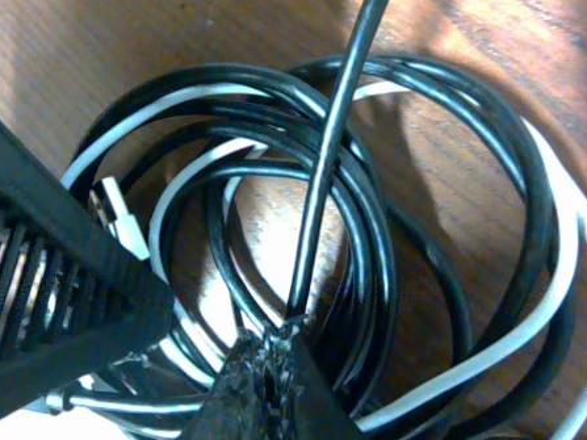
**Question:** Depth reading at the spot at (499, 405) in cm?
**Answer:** Close to 10.4 cm.

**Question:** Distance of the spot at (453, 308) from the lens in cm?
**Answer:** Estimated at 10.8 cm.

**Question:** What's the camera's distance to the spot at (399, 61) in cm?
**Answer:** Estimated at 10.9 cm.

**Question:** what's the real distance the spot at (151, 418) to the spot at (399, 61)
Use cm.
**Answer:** approx 11.4 cm

